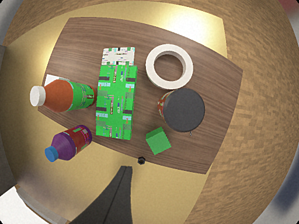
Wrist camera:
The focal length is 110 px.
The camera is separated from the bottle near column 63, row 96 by 151mm.
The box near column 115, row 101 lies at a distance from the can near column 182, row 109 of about 155mm.
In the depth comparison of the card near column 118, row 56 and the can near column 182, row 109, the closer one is the can.
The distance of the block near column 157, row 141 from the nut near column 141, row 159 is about 82mm.
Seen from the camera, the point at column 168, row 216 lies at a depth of 328mm.
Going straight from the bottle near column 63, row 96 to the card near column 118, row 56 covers 174mm.
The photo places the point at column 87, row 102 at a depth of 235mm.
